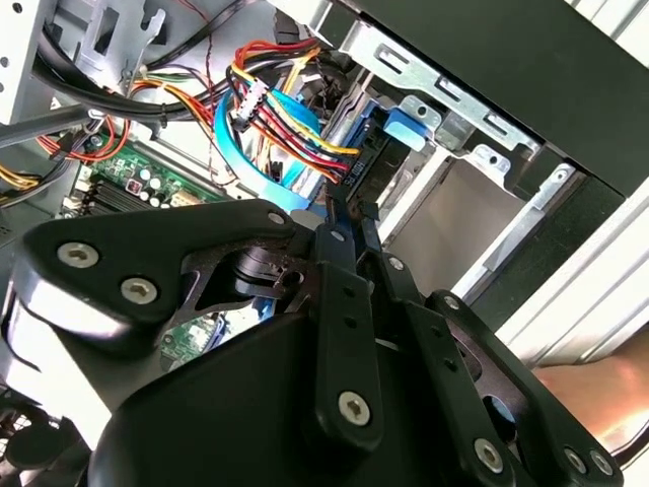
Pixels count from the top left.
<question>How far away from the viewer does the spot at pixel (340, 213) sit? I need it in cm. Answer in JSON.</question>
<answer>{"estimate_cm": 14.4}</answer>
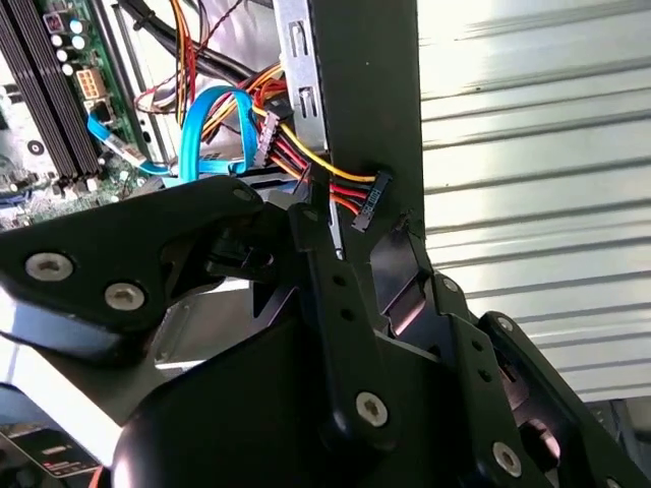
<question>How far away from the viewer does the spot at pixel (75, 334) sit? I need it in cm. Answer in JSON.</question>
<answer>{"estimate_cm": 6.3}</answer>
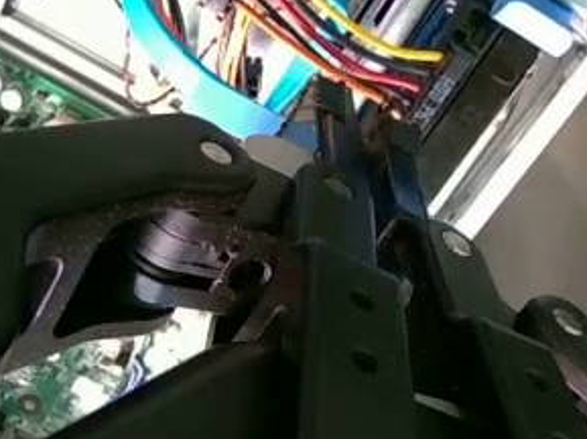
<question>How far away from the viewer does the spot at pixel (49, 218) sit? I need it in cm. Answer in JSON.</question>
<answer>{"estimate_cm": 8.7}</answer>
